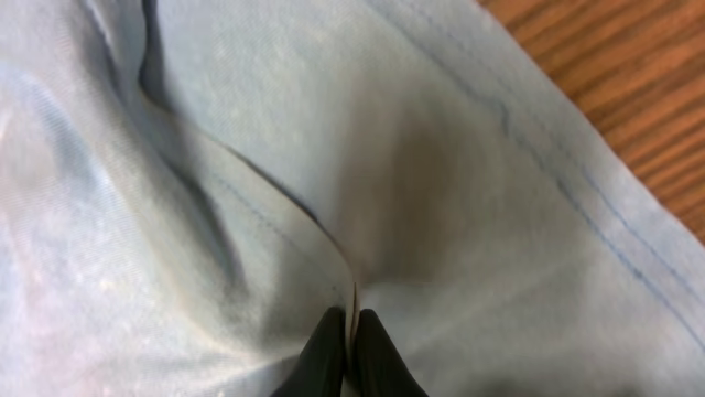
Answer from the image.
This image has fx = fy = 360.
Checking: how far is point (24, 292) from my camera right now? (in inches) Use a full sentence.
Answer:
Looking through the camera, point (24, 292) is about 5.1 in away.
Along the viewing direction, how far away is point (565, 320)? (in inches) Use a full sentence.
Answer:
The distance between the lens and point (565, 320) is 4.0 in.
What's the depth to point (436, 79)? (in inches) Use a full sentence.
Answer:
Point (436, 79) sits 3.7 in from the camera.
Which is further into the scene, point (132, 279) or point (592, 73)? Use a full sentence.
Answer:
Seen from the camera, of point (132, 279) and point (592, 73) the further one is point (132, 279).
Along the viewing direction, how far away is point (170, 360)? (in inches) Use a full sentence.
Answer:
The z-distance from the camera to point (170, 360) is 5.0 in.
